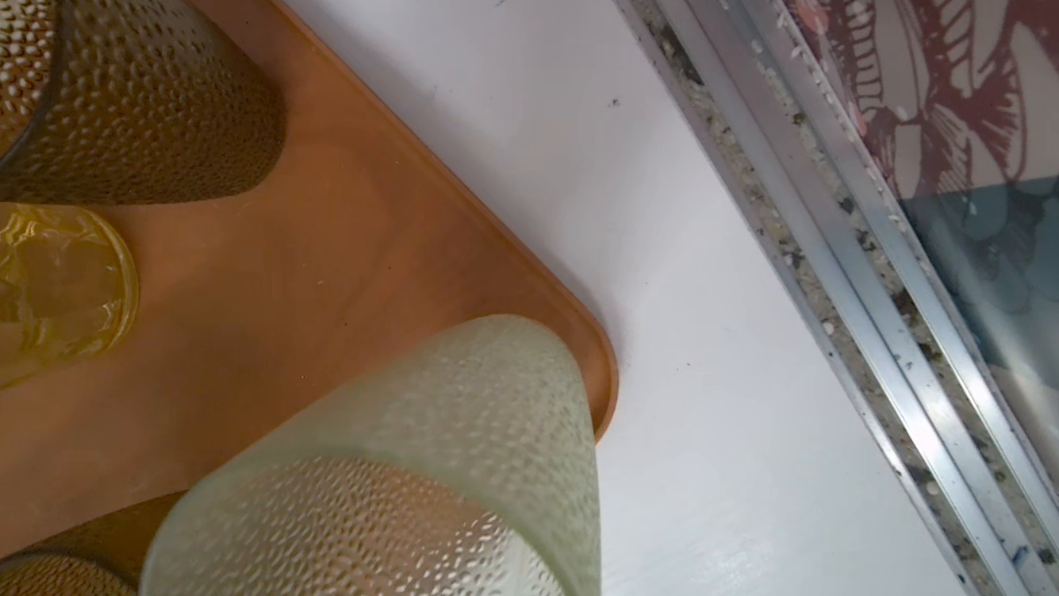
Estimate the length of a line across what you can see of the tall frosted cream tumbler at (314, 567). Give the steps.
Physical size ≈ 7.4 cm
Endpoints: (145, 567), (599, 567)
Apparent size = 599 - 145 = 454 px
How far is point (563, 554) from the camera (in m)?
0.083
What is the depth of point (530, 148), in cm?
21.0
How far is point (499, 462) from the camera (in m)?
0.086
